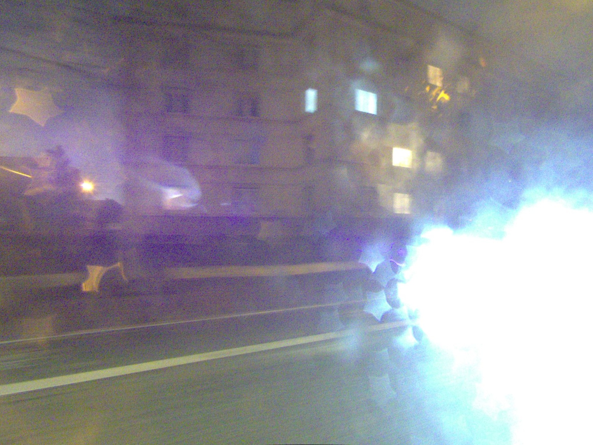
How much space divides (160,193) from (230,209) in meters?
4.39

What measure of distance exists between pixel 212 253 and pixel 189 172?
14004 millimetres

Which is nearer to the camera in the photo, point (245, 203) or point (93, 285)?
point (93, 285)

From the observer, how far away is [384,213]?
75.8 feet

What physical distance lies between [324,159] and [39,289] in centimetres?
1539

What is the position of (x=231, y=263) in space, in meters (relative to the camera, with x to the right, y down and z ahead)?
(-1.87, 1.15, 10.69)

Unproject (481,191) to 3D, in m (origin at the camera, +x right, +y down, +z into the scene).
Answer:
(14.95, -2.36, 28.86)

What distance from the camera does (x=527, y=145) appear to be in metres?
31.7

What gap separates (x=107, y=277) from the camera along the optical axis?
8.73 metres

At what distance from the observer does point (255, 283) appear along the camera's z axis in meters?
9.31

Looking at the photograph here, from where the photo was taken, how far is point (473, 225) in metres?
27.8

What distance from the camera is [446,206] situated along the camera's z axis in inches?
1032

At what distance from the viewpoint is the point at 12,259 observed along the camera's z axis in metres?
8.46

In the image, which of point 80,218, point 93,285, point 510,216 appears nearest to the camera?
point 93,285

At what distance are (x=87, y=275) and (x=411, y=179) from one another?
67.4 ft

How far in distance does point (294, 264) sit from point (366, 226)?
1158 cm

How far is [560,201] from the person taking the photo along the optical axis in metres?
34.5

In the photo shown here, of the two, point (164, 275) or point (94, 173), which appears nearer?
point (164, 275)

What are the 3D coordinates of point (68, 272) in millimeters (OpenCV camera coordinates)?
(-5332, 1114, 8743)

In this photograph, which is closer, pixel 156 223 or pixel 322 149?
pixel 322 149

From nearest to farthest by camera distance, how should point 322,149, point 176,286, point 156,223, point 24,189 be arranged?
point 176,286, point 24,189, point 322,149, point 156,223

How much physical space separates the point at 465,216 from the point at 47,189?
25759 mm

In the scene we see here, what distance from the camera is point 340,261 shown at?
12.6 metres
